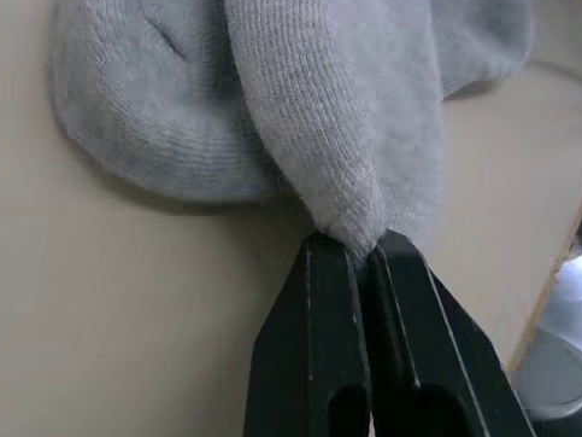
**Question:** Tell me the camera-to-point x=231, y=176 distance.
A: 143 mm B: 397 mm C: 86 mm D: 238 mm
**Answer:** C

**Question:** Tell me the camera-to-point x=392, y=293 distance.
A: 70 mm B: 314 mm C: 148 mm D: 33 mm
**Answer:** A

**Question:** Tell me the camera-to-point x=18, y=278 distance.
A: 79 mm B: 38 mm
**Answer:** A

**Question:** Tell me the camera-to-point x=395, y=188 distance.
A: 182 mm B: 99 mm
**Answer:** B

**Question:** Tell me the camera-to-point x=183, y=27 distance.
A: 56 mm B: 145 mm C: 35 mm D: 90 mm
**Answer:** D

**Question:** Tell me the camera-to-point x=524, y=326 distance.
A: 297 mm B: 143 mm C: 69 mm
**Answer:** B

